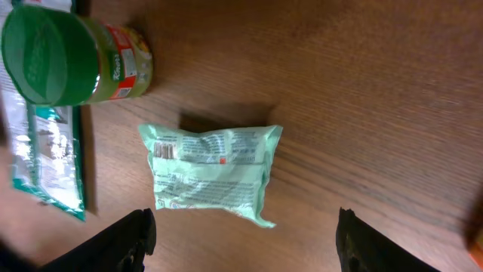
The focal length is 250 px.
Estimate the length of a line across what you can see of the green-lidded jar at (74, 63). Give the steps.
Actual size ~ 6.3 cm
Edges: (66, 105), (84, 18)
Size in pixels = sqrt((84 - 66)**2 + (105 - 18)**2) = 89 px
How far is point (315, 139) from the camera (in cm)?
18.9
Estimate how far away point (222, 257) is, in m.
0.249
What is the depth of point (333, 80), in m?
0.176
